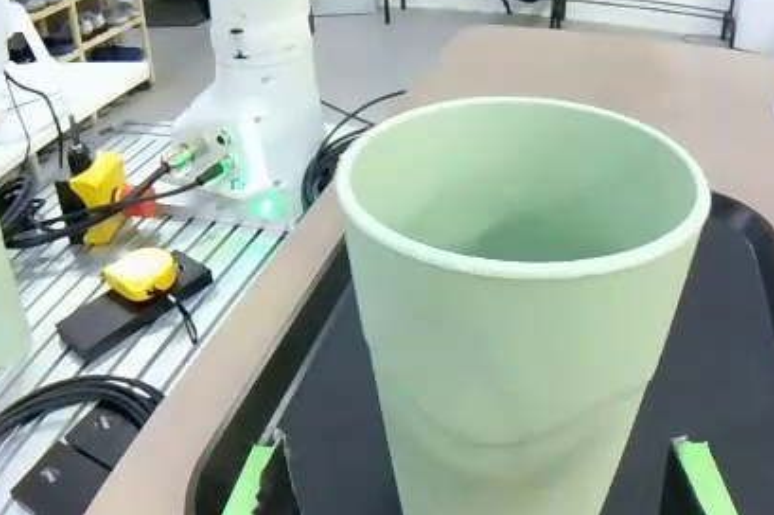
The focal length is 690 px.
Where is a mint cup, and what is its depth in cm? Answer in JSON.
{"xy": [523, 233], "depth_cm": 20.8}
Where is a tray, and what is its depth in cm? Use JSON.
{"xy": [737, 387], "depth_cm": 31.6}
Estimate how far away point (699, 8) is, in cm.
380.6
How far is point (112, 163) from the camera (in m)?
0.67
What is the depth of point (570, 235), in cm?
20.2
